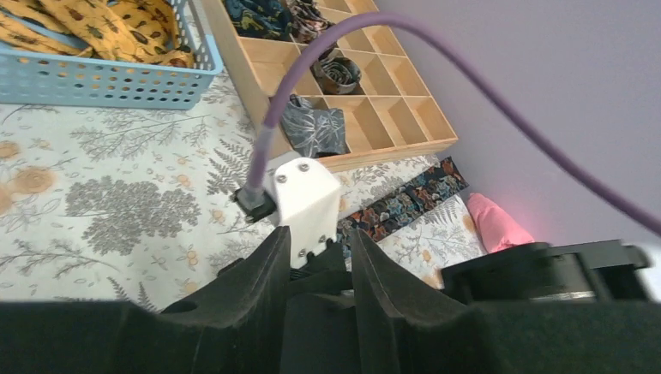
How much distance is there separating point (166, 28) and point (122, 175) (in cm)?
24.0

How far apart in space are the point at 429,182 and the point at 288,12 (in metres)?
0.406

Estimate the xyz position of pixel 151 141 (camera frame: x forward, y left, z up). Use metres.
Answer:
(0.440, 0.216, 0.055)

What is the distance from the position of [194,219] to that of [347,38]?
533 millimetres

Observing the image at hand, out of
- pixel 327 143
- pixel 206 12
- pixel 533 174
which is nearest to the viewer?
pixel 327 143

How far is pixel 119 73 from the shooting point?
0.384 metres

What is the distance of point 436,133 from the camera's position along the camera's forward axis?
0.803 m

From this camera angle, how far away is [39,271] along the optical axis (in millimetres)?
320

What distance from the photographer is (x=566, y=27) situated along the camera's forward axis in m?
0.653

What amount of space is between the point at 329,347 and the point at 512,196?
29.14 inches

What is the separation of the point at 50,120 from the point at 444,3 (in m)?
0.760

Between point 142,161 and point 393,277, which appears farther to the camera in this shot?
point 142,161

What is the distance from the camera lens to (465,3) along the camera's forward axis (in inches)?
30.28

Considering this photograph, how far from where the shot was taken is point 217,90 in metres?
0.539

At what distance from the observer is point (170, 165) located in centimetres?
43.9

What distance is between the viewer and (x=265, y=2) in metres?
0.612

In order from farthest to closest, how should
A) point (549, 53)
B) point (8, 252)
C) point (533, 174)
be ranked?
point (533, 174) > point (549, 53) > point (8, 252)

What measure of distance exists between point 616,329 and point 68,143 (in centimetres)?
46.8

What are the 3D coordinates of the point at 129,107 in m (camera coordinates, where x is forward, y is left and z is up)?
(0.440, 0.243, 0.096)

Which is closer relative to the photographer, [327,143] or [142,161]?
[142,161]

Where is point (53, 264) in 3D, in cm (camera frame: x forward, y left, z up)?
(32.8, 25.1, -7.1)

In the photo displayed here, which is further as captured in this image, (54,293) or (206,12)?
(206,12)

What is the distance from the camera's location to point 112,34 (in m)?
0.439
